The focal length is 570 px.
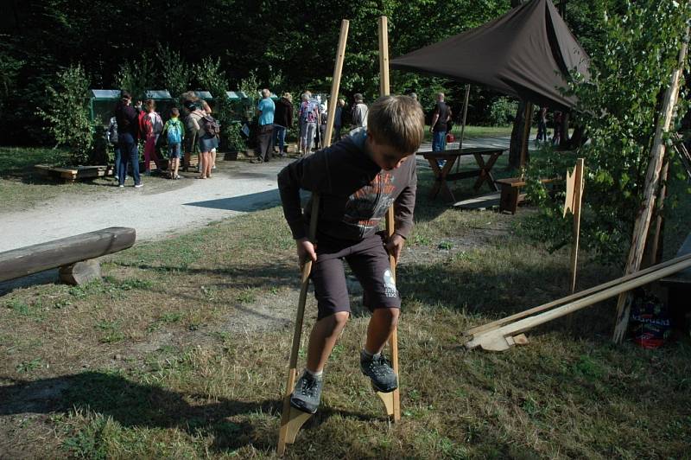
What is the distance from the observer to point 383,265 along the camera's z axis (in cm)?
302

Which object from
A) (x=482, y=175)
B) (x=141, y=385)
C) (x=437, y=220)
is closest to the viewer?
(x=141, y=385)

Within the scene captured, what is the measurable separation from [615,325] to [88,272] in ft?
15.6

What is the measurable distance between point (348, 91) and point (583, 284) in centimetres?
2126

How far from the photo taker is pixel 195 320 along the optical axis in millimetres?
4590

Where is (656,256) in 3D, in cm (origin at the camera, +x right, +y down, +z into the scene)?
(266, 23, 487)

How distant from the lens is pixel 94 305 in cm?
492

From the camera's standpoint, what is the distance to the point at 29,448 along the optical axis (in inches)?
116

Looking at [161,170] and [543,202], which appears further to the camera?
[161,170]

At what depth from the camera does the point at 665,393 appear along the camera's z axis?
3.50 meters

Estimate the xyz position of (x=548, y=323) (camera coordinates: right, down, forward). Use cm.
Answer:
(163, 75, 454)

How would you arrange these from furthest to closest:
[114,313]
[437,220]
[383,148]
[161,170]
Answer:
[161,170] > [437,220] > [114,313] > [383,148]

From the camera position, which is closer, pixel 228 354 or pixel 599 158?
pixel 228 354

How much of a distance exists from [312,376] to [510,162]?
12371 millimetres

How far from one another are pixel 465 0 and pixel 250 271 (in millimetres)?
21536

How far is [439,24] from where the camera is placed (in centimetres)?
2403

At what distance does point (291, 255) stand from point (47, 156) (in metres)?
12.4

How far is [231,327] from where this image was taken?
4516mm

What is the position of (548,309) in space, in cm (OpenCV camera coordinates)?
(168, 65, 468)

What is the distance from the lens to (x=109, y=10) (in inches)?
920

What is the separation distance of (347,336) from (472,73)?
581cm

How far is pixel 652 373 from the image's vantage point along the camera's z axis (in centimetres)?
375

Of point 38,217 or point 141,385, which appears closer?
point 141,385
